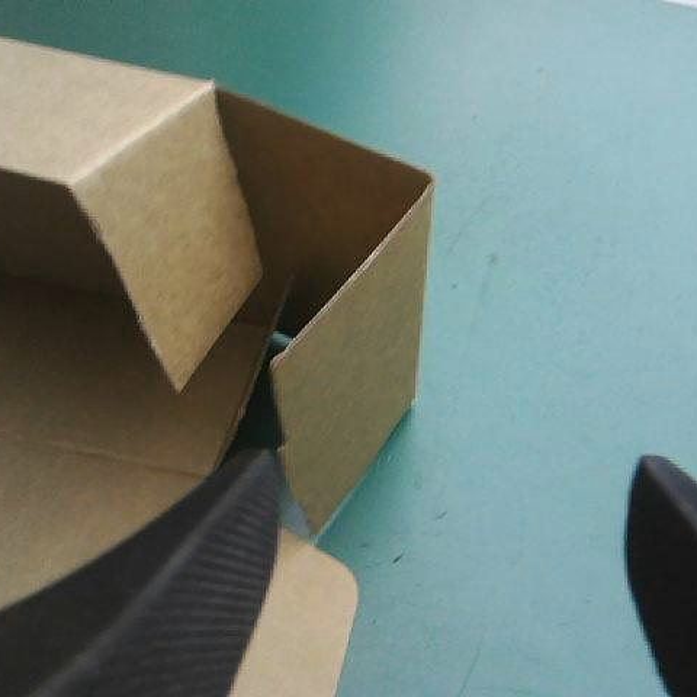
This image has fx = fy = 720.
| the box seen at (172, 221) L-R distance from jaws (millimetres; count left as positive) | 120 |
